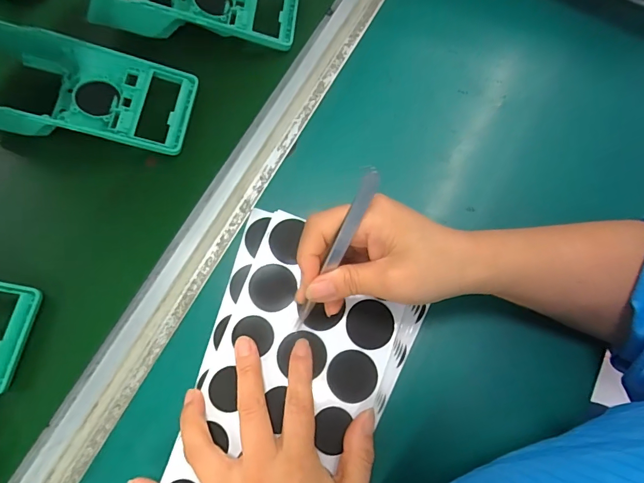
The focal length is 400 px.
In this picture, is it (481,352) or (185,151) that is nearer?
(481,352)

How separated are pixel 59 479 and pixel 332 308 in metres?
0.225

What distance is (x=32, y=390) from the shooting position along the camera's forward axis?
316 mm

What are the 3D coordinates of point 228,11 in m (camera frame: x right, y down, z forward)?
(-0.089, -0.219, 0.389)

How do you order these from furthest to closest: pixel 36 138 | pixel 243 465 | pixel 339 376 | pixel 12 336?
pixel 36 138 > pixel 12 336 > pixel 339 376 > pixel 243 465

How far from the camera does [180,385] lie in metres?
0.308

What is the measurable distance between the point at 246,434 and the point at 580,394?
249 millimetres

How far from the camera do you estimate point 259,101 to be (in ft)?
1.272

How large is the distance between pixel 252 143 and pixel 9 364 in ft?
0.821

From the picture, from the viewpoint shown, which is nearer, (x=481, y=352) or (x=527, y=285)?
(x=527, y=285)

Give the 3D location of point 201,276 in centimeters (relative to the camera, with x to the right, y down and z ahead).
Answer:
(-9.6, 2.9, 33.0)

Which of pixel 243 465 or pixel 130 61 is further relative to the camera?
pixel 130 61

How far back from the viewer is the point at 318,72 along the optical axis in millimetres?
380

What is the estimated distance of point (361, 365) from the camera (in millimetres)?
283

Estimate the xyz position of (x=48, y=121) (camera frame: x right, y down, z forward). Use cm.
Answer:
(-22.4, -9.9, 34.3)

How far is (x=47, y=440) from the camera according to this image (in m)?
0.300

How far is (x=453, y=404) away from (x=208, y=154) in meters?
0.297

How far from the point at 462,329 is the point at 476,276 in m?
0.078

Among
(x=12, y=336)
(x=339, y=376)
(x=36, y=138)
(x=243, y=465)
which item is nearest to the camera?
(x=243, y=465)

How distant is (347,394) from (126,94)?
0.316 meters

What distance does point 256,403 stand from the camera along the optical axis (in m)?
0.259

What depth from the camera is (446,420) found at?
11.77 inches

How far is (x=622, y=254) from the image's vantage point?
0.255 meters
